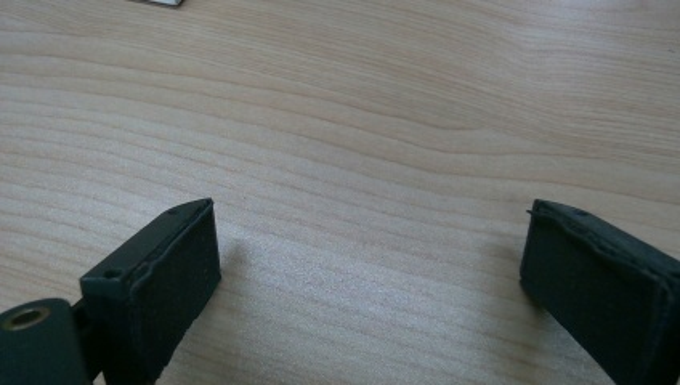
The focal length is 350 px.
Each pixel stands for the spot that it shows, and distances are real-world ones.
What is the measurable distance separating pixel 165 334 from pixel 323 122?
0.085m

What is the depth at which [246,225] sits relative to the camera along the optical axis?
10.9 centimetres

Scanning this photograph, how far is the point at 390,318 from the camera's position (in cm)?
9.7

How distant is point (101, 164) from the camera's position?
0.390 feet

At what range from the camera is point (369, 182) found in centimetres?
11.6

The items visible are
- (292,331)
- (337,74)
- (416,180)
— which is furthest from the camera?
(337,74)

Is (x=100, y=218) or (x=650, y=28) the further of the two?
(x=650, y=28)

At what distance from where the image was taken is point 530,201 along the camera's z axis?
0.113 meters

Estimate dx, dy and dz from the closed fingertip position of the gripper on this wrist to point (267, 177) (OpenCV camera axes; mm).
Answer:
(-33, -12, 5)

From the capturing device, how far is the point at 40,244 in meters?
0.106

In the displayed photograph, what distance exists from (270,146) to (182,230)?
0.057m

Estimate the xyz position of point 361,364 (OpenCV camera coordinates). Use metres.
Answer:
(0.006, 0.046, 0.092)

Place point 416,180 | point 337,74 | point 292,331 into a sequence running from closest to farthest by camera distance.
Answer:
point 292,331, point 416,180, point 337,74

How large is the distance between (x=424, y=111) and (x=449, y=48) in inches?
1.39

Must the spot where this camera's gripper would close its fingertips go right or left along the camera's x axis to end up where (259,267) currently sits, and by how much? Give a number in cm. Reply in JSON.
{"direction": "left", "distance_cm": 3.3}

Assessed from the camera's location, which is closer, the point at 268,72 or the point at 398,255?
the point at 398,255

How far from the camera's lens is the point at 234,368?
91 millimetres

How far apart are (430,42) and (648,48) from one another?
90 millimetres

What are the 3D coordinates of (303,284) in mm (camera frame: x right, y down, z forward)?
(-10, 27, 101)

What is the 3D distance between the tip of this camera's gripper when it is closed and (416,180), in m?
0.020

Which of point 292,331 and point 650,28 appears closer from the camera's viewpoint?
point 292,331

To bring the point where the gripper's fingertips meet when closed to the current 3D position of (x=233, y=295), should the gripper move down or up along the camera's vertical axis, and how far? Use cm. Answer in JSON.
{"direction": "down", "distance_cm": 2.3}

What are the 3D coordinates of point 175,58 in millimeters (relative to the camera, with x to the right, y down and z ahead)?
(-67, -55, 141)

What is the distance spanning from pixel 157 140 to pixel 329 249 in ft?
0.241

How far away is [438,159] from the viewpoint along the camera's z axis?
0.120 meters

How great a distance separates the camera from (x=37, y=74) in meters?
0.137

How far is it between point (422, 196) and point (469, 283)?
3.0 cm
